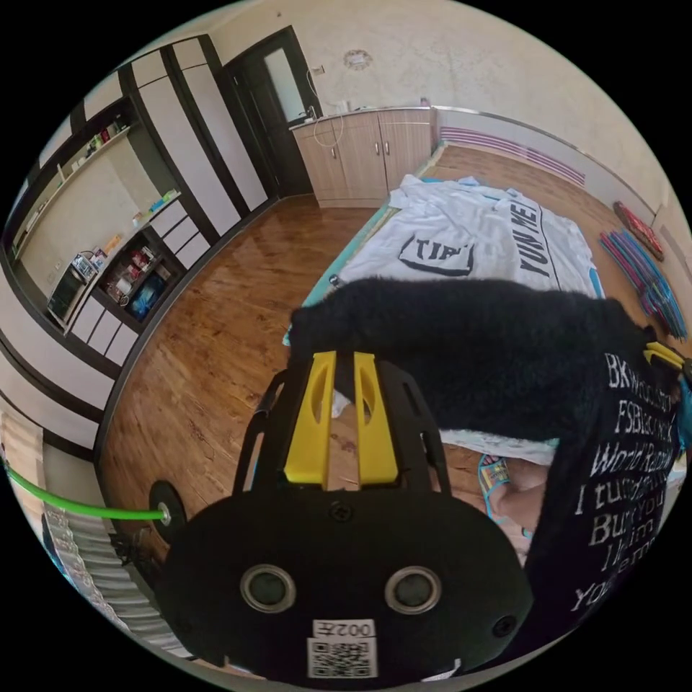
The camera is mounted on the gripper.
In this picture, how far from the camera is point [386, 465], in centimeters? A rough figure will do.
approximately 6 cm

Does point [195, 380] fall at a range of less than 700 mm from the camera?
no

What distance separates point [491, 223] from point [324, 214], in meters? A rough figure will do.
approximately 1.82 m

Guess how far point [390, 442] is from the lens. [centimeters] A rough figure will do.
approximately 7 cm

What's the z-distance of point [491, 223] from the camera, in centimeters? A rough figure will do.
approximately 40 cm

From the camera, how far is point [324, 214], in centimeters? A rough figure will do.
approximately 176 cm

